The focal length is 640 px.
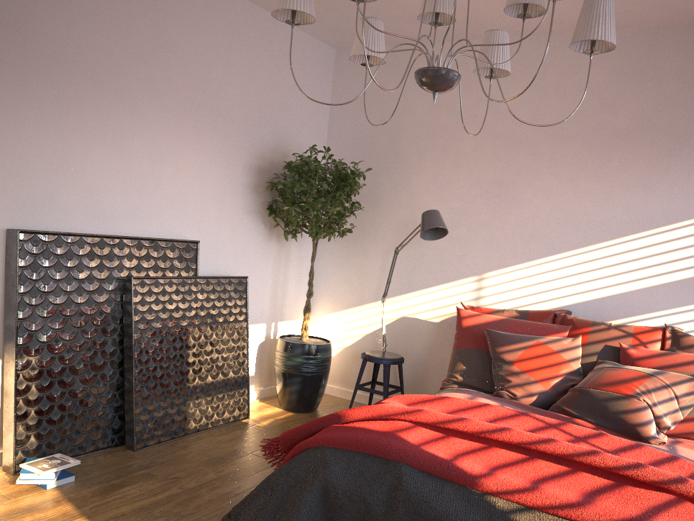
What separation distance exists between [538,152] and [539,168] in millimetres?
107

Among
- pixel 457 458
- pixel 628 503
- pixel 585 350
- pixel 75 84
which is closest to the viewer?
pixel 628 503

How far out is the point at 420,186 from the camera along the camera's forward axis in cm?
504

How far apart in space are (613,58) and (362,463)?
3.24m

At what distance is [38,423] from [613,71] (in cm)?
412

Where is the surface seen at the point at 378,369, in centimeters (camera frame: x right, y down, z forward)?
(25, 87, 503)

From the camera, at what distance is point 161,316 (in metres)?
3.88

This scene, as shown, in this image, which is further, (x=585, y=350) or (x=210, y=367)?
(x=210, y=367)

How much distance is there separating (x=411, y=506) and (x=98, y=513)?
1.47 metres

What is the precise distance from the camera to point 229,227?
459 centimetres

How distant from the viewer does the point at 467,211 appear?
4.83 m

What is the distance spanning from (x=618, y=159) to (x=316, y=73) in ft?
8.00

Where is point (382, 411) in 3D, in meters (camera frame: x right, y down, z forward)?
(0.17, 0.69, 2.89)

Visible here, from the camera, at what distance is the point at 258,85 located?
4.70 metres

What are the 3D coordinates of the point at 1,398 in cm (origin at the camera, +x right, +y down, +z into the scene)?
(-178, 71, 326)

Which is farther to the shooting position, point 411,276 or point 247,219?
point 411,276

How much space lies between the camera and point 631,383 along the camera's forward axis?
3.30 metres

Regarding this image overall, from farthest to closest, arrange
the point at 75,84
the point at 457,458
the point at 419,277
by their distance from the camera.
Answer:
the point at 419,277 > the point at 75,84 > the point at 457,458

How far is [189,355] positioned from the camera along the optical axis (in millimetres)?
4063

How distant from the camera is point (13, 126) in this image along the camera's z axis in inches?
126

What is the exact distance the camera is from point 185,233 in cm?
424

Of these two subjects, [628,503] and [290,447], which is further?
[290,447]

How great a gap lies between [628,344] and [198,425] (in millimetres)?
2775
